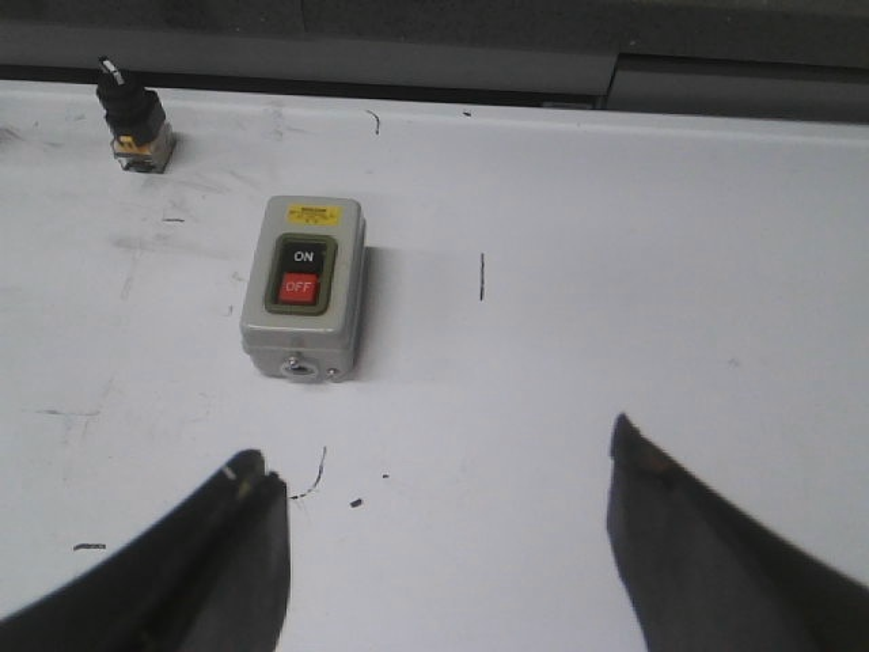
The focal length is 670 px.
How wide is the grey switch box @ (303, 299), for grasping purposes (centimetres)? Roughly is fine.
6 cm.

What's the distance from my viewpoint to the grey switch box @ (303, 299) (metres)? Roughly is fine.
0.35 m.

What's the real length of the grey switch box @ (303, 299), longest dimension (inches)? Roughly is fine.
4 in.

